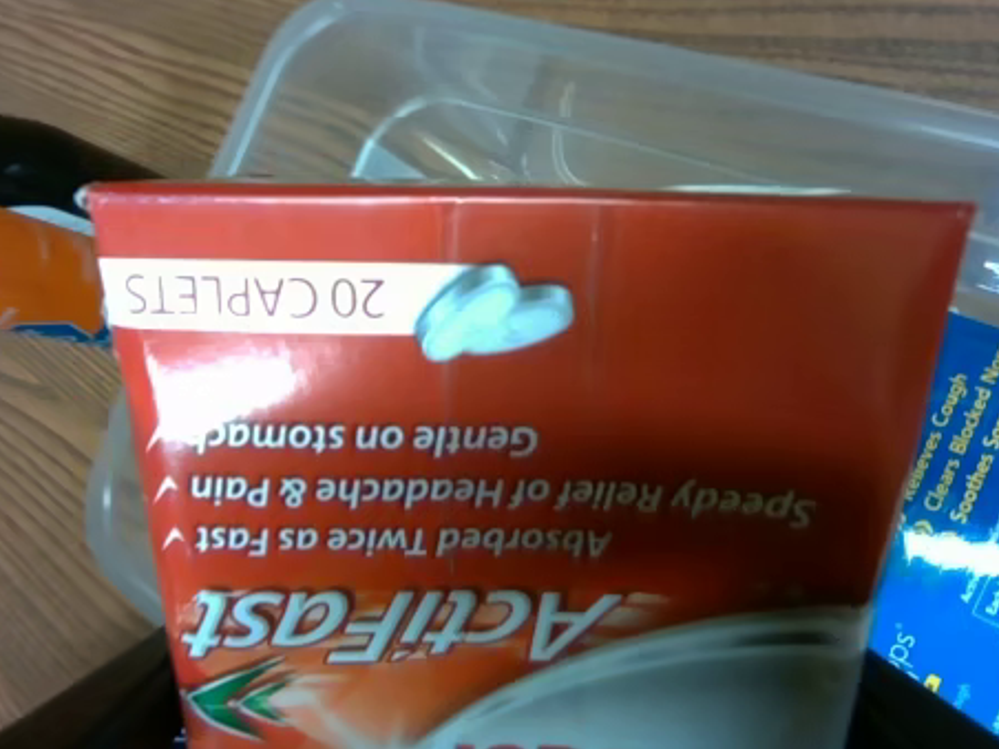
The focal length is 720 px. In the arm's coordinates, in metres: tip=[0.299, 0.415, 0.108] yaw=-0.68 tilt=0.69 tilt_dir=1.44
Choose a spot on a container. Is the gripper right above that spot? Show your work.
Container: pixel (412, 89)
Where the gripper would land: (489, 633)
Error right in the picture ≈ -0.083 m
Error up in the picture ≈ 0.158 m
Picture right, in the arm's axes = (cos(yaw), sin(yaw)) = (cos(-0.68), sin(-0.68)) = (0.778, -0.629)
Picture up, in the arm's axes = (-sin(yaw), cos(yaw)) = (0.629, 0.778)
Move = error right · picture right + error up · picture up = -0.083 · (0.778, -0.629) + 0.158 · (0.629, 0.778) = (0.035, 0.175) m
Target = tip + move = (0.299, 0.415) + (0.035, 0.175) = (0.334, 0.590) m
Length of the move = √(0.035² + 0.175²) = 0.178 m
Lined up (within 0.02 m)? 0.178 ≥ 0.02, so no
